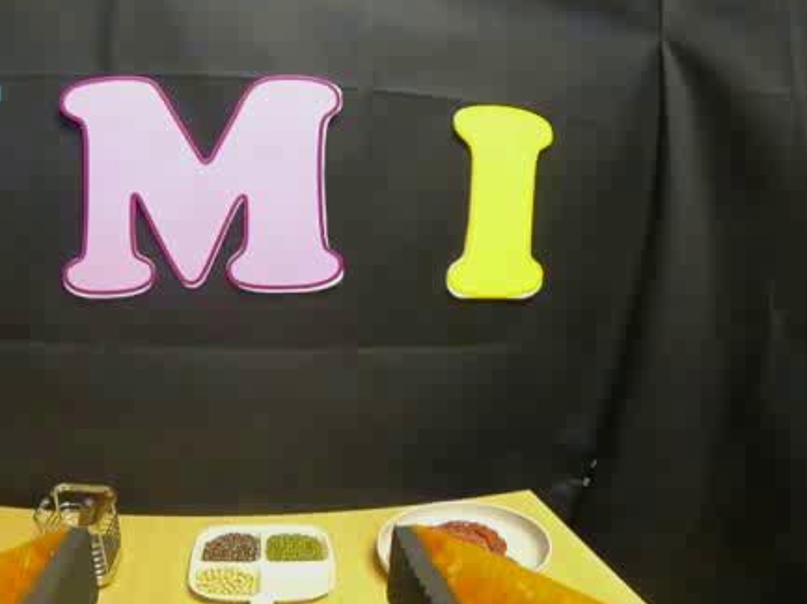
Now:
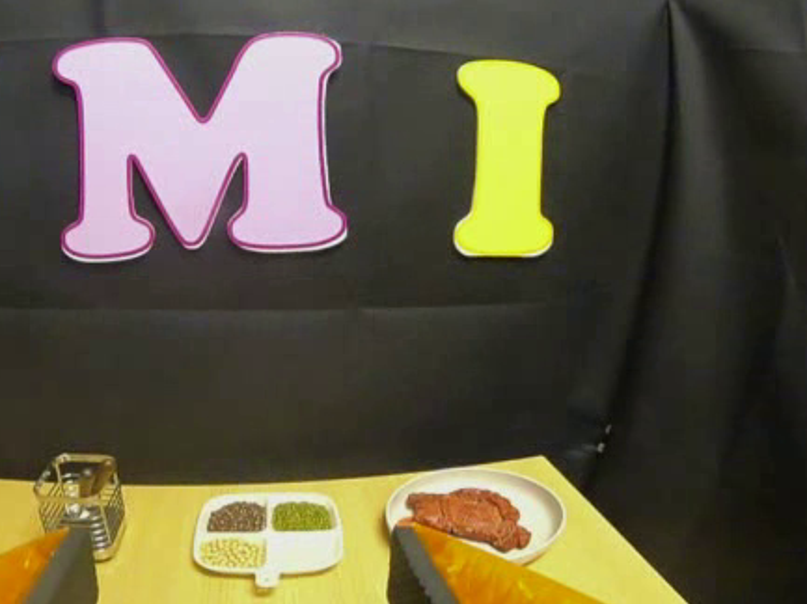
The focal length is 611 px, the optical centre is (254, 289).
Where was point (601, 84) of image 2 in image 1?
[593, 129]
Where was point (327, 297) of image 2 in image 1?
[321, 336]
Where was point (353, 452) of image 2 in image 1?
[344, 486]
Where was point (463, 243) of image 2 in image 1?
[455, 285]
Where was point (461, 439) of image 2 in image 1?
[450, 474]
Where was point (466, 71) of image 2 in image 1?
[463, 117]
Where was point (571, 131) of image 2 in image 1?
[562, 175]
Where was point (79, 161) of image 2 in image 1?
[83, 198]
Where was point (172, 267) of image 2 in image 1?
[171, 304]
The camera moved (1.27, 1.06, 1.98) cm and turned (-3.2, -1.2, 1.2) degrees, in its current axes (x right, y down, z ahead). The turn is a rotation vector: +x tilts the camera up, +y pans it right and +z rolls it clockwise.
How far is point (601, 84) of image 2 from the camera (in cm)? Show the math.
Match in image 1: (593, 129)
Lens distortion: too large to triangulate
Estimated depth ≈ 76.4 cm
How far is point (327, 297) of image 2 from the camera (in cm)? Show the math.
Match in image 1: (321, 336)
Lens distortion: small
With the camera's turn undone = (321, 336) rotated by (3.2, 1.2, -1.2) degrees = (334, 300)
Disparity in x = 334 - 327 = 7 px, too small to triangulate
Estimated depth ≈ 78.7 cm
